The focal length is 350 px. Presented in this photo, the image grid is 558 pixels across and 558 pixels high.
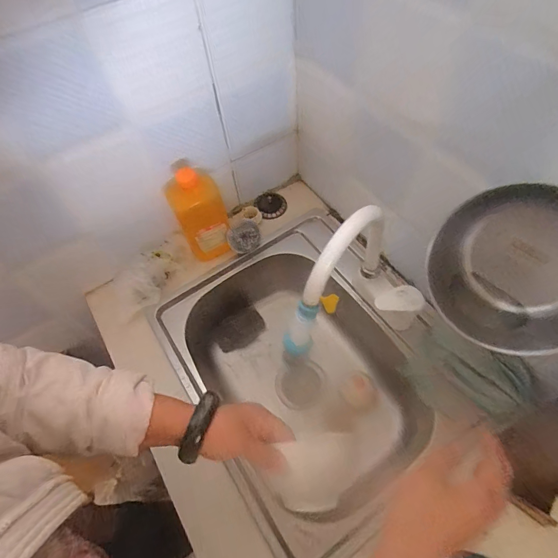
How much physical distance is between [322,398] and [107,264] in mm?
499

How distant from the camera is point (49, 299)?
65.8 centimetres

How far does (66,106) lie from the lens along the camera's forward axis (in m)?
0.471

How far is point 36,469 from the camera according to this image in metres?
0.274

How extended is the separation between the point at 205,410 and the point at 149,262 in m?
0.401

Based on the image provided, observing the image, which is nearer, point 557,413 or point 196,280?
point 557,413

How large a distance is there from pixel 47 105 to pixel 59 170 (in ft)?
0.311

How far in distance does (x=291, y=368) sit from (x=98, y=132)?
0.564 metres

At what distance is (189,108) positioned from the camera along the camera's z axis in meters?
0.560

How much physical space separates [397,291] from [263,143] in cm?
37.9

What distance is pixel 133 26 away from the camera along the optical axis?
437 millimetres

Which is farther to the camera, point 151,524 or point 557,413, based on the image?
point 151,524

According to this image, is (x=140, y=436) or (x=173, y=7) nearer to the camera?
(x=140, y=436)

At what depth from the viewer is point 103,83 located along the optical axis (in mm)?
473

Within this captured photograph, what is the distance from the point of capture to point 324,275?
0.418 metres

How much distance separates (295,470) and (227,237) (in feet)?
1.440

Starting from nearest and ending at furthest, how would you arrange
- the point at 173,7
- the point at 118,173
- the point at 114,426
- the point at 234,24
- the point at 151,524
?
the point at 114,426 < the point at 173,7 < the point at 234,24 < the point at 118,173 < the point at 151,524

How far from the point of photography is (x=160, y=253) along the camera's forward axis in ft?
2.269

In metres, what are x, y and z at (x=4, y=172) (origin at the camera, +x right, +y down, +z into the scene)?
(-0.383, -0.149, 0.494)

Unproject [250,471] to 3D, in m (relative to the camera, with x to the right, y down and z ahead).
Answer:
(-0.042, 0.285, 0.525)

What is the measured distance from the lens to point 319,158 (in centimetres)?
73.9

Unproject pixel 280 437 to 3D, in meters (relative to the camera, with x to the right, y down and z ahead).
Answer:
(0.002, 0.170, 0.381)

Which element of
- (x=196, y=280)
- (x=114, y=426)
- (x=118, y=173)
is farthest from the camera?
(x=196, y=280)
